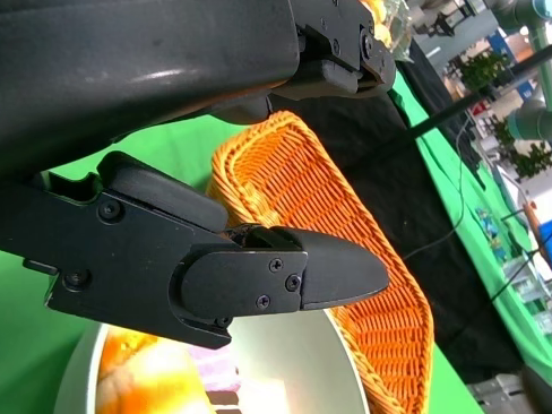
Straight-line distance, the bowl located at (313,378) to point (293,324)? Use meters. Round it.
It comes to 0.04 m.
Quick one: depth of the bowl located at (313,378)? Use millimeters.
310 mm, roughly.
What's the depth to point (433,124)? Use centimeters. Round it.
Roughly 89 cm.
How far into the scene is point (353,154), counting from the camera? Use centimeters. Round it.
Somewhere near 100 cm.
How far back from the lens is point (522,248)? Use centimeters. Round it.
121 cm.
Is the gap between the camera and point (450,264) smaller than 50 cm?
no
